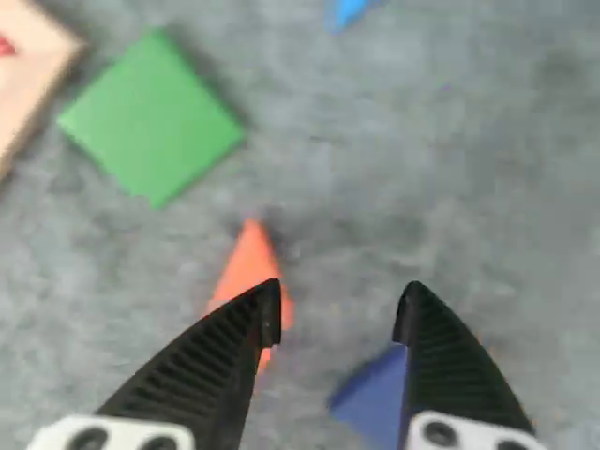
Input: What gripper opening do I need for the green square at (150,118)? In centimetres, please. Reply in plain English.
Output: The span of the green square at (150,118) from edge to edge is 3.8 centimetres.
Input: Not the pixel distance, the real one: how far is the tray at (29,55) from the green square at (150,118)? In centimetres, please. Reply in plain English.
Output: The green square at (150,118) lies at a distance from the tray at (29,55) of about 3.4 centimetres.
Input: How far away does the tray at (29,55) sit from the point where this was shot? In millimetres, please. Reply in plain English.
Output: Looking through the camera, the tray at (29,55) is about 110 millimetres away.
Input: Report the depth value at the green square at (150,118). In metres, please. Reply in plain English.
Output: In this image, the depth of the green square at (150,118) is roughly 0.115 metres.
